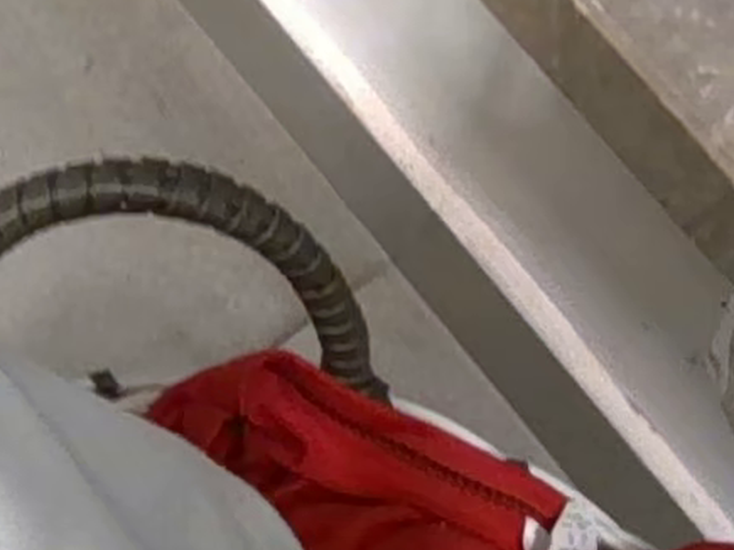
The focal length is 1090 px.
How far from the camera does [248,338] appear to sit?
2.078ft

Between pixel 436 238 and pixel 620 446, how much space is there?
148 mm

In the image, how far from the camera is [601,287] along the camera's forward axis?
0.55 metres

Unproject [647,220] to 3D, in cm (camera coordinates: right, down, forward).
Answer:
(11.7, -2.3, 49.2)

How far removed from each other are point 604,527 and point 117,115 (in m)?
0.45

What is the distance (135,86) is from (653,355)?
1.106 feet

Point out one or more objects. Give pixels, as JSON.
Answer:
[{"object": "dark loop handle", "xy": [174, 208]}]

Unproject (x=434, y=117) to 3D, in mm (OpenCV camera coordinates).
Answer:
(32, -81, 583)

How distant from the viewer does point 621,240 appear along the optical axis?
1.698ft

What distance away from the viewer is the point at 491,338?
63.3cm

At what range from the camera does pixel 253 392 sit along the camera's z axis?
0.885 ft

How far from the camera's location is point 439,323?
662mm

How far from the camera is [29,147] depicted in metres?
0.64

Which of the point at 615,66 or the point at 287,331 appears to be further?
the point at 287,331

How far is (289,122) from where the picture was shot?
26.41 inches

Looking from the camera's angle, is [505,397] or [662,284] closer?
[662,284]

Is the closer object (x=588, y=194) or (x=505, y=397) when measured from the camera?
(x=588, y=194)

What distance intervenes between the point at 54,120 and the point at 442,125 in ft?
0.77
